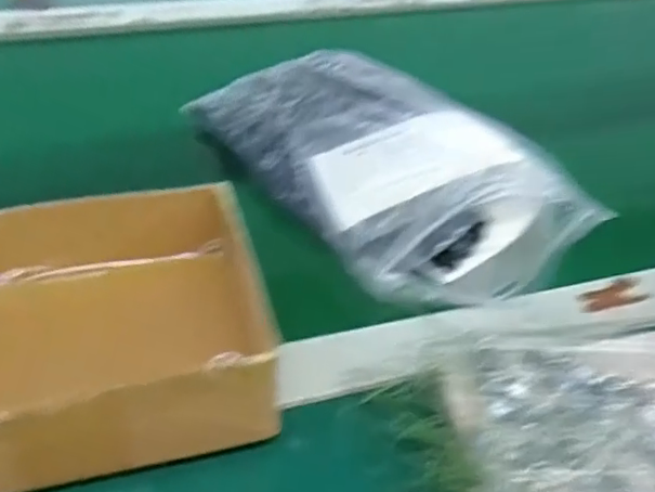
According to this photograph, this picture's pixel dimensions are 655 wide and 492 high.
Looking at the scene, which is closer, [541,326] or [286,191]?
[541,326]

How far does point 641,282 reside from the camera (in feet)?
1.46

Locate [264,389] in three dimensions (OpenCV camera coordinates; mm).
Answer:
(-30, 68, 309)

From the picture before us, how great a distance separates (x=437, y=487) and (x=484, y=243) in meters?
0.20

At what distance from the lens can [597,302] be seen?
429 millimetres

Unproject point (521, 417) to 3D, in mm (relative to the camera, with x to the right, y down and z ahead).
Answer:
(100, 88, 335)

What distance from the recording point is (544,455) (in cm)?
32.1

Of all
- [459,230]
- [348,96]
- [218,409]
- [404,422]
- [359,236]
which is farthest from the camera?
[348,96]

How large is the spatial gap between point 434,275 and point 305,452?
0.15 m

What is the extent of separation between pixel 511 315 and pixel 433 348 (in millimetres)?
76

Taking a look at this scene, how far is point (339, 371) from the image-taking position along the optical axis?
374mm

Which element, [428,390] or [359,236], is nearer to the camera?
[428,390]

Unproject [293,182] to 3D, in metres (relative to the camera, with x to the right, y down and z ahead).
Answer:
(-0.024, -0.046, 0.469)

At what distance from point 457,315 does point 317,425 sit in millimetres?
120

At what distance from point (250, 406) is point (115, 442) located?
0.208ft

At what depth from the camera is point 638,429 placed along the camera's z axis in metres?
0.33

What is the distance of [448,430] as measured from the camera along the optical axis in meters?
0.33

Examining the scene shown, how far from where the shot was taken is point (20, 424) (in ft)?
0.91

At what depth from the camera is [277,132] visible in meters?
0.48

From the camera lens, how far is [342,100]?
1.609ft

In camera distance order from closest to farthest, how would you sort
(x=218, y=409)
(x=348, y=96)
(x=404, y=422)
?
(x=218, y=409), (x=404, y=422), (x=348, y=96)

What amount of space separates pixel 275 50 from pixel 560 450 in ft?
1.78

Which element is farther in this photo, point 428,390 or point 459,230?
point 459,230
